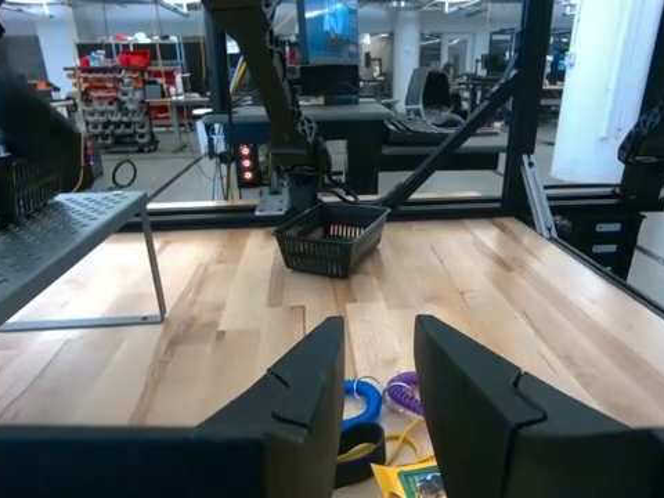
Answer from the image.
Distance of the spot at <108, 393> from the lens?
About 36.3 cm.
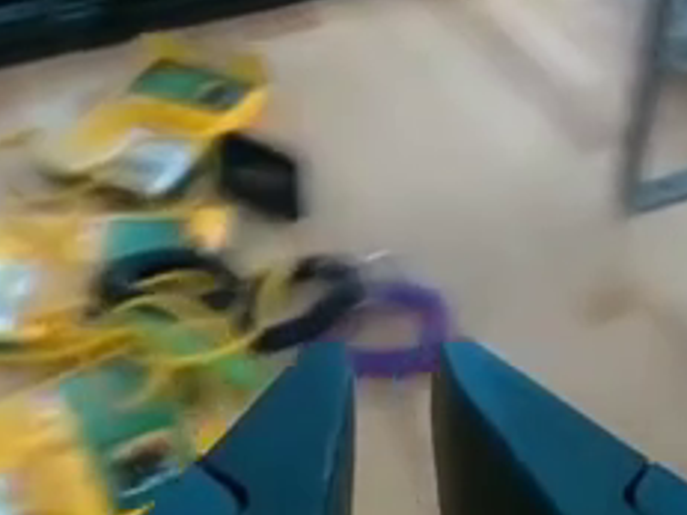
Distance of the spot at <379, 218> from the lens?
About 41.6 cm.
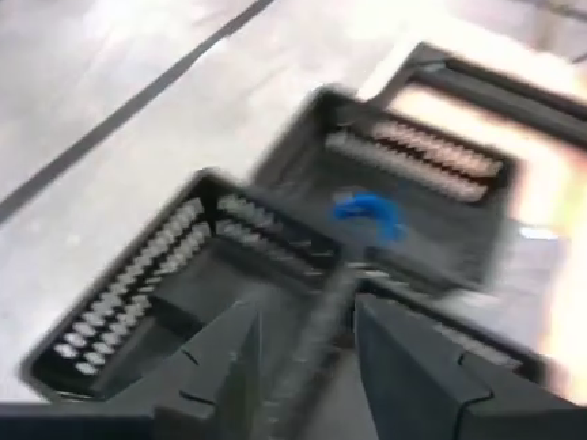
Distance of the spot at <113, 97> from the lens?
About 168.5 cm.
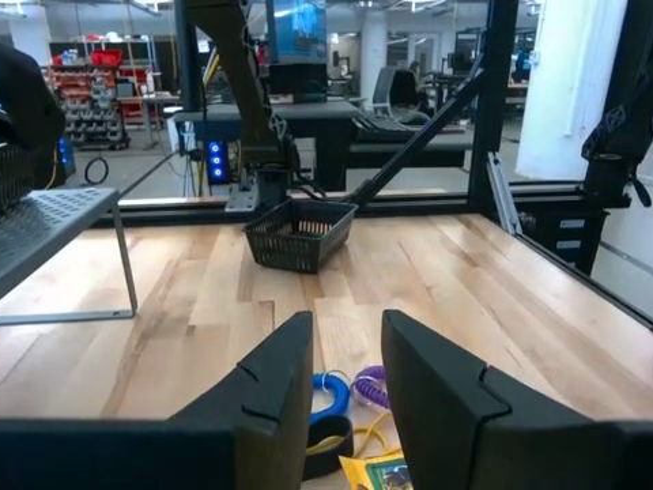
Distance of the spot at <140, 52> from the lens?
About 403.5 cm.
